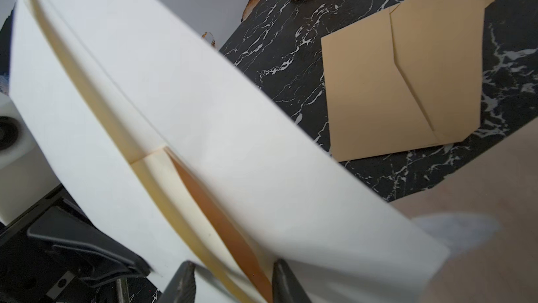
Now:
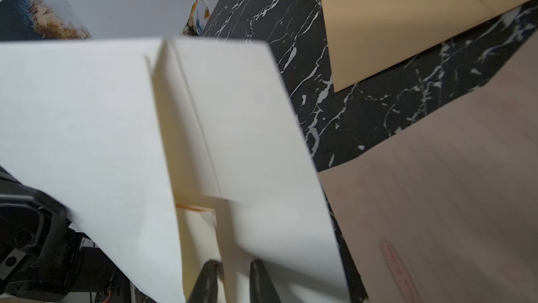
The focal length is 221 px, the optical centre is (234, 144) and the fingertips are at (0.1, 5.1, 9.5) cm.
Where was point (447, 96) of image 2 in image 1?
[408, 189]
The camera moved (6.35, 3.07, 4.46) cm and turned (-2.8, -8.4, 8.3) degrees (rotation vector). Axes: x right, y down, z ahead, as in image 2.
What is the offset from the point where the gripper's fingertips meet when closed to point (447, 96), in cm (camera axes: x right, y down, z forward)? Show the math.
Same point in image 1: (408, 189)
Lens distortion: small, but non-square pixels can throw off triangulation
Depth ≈ 13.4 cm
Right of the camera ≈ 13.0 cm
Down from the camera ≈ -2.7 cm
From the fingertips = (right, down, depth) - fingertips = (13.0, -2.7, 13.4) - (0.1, 5.1, 9.5) = (12.9, -7.8, 3.9) cm
Between the fingers? no
